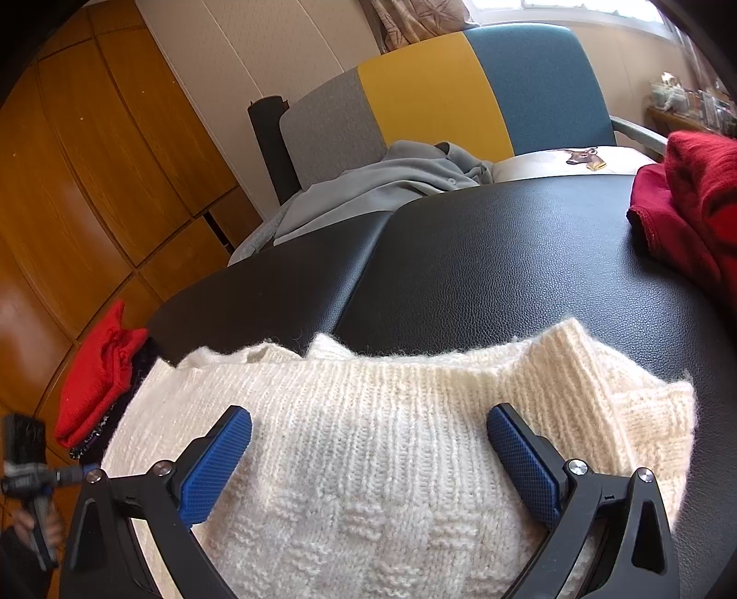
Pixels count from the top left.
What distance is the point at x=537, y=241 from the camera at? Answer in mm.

208mm.

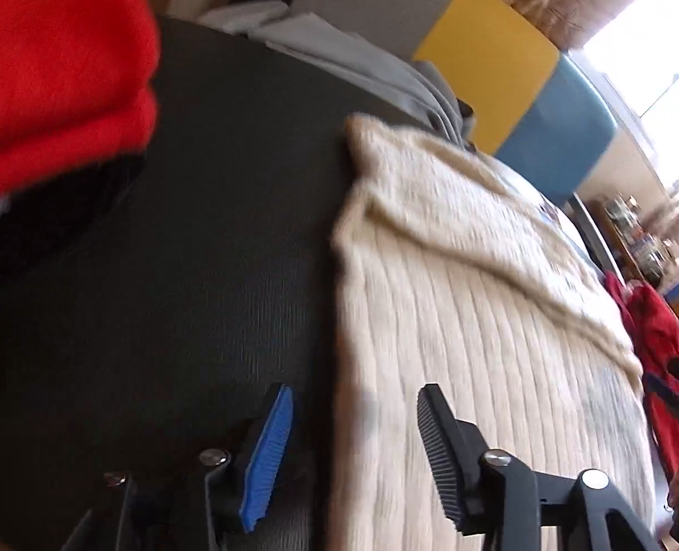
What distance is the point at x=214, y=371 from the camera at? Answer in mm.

133mm.

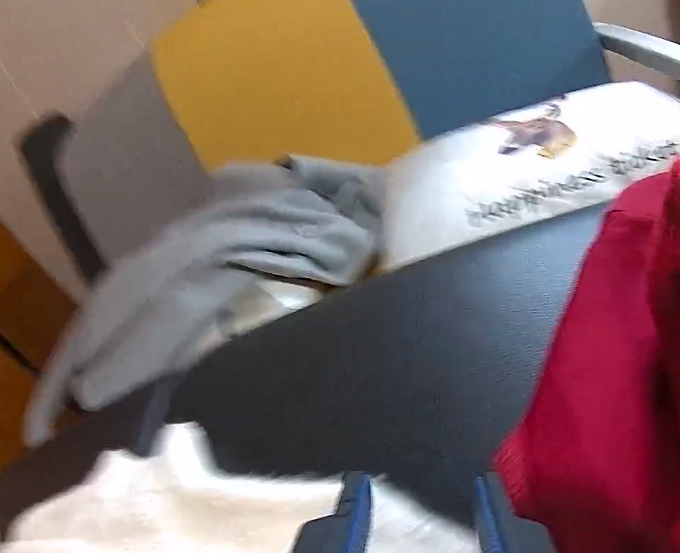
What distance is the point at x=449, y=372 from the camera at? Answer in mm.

202mm.

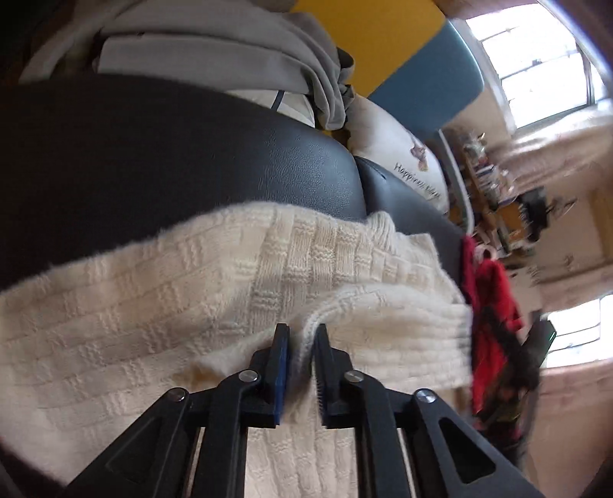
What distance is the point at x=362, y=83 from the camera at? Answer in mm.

568mm.

